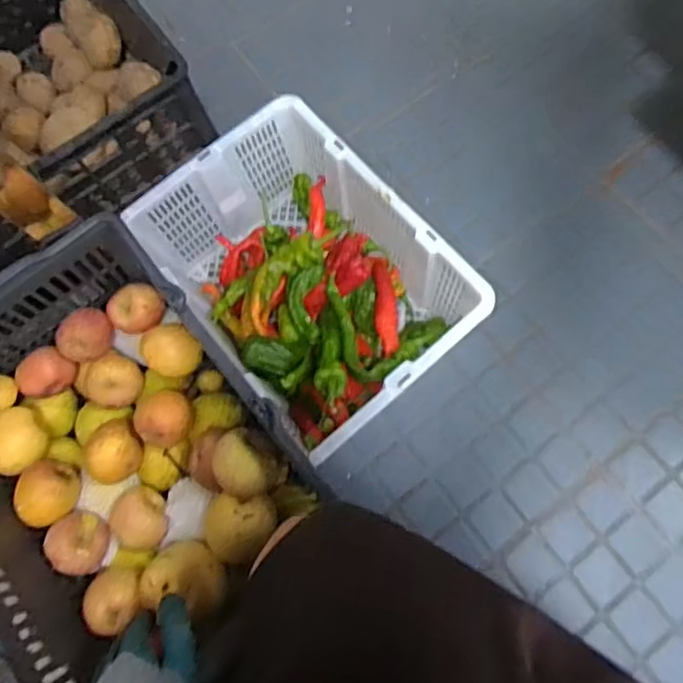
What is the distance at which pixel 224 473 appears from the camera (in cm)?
69.0

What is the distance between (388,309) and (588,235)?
33.7cm

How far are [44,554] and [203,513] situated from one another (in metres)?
0.174

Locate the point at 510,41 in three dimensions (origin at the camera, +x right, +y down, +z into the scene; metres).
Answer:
(0.296, -0.525, 1.025)

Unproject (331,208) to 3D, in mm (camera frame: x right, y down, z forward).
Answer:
(-14, -200, 910)

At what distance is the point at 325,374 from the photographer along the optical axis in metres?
0.747

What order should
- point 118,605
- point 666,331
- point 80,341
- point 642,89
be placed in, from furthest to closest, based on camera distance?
point 642,89 → point 666,331 → point 80,341 → point 118,605

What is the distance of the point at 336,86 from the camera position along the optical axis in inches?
38.65

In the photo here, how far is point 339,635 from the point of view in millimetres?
538

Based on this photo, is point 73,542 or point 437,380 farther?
point 437,380

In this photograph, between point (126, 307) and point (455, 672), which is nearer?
point (455, 672)

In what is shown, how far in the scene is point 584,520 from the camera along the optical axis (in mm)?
813

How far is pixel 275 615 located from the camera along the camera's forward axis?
22.50 inches

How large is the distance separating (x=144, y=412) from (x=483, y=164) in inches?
24.96

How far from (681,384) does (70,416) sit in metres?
0.808

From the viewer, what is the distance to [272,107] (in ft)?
2.587

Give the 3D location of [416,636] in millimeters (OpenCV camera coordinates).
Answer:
(57, 216, 501)

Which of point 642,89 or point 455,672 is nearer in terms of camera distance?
point 455,672

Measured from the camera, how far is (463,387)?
876 millimetres

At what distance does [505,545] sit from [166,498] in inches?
16.66

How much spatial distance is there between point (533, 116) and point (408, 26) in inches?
10.66

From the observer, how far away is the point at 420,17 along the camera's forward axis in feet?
3.386

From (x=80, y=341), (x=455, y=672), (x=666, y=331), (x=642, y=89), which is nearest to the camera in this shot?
(x=455, y=672)
